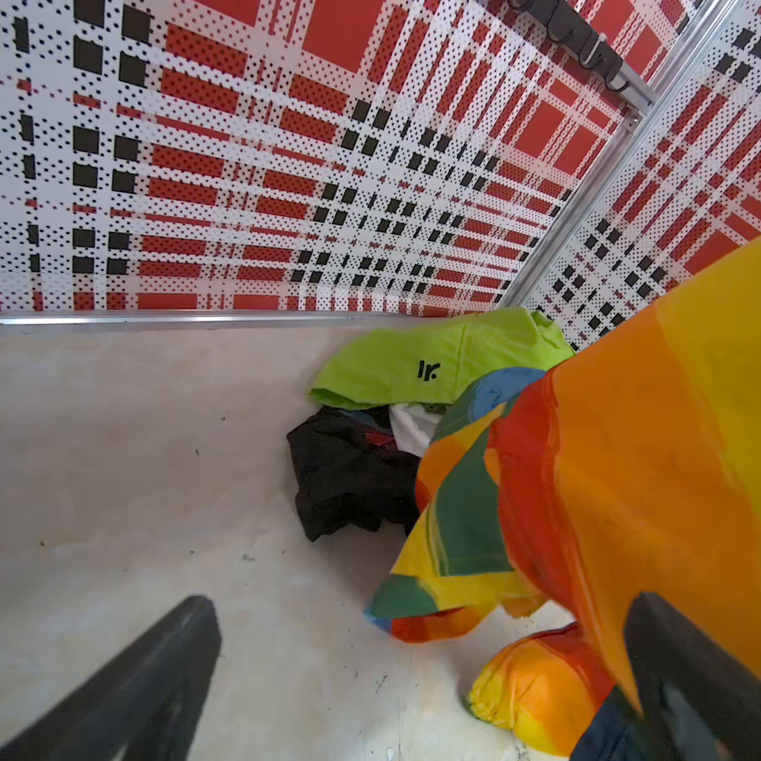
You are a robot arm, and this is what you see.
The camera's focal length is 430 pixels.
> Give me the range from the camera to the black garment at x=356, y=477. Round it.
Roughly 43 cm.
> In this picture, the black garment at x=356, y=477 is left of the gripper or right?
Left.
> Estimate how much forward motion is left before the fingertips come level with the cloth at x=423, y=363. Round it.
Roughly 43 cm.
